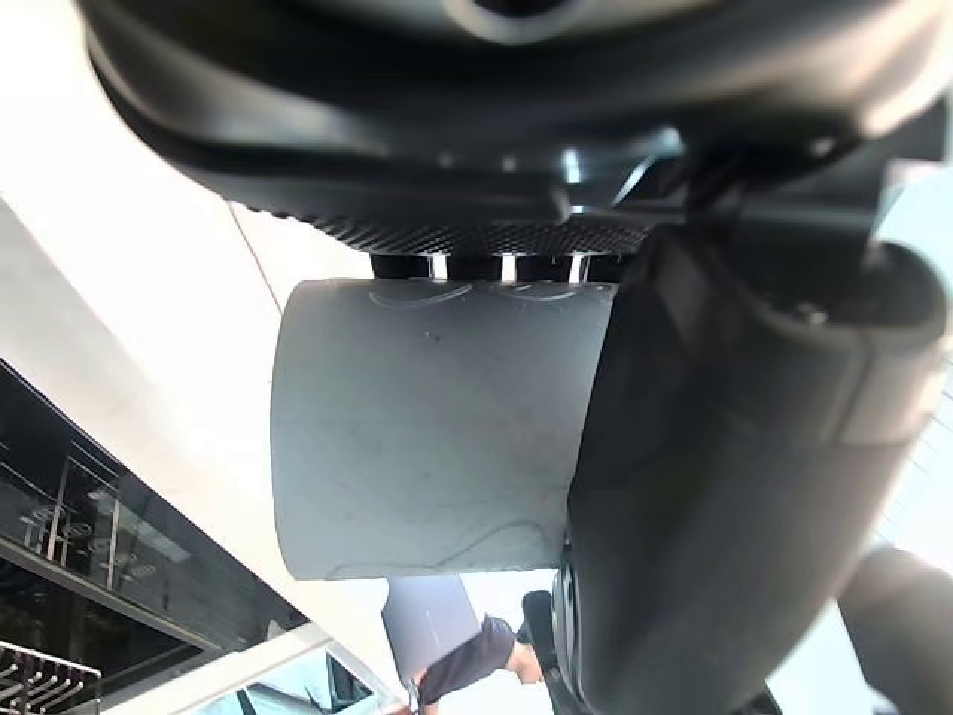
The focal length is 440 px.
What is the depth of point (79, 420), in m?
0.202
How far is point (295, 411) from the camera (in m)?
0.079
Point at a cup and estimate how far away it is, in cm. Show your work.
Pixel: (432, 432)
Edges: (441, 280), (441, 572)
Size in the image = 572 − 280 = 292 px
Real size ≈ 5.8 cm
Depth = focal length × real size / size in the image = 440 × 5.8 / 292 = 8.7 cm
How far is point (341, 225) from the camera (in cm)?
6.6
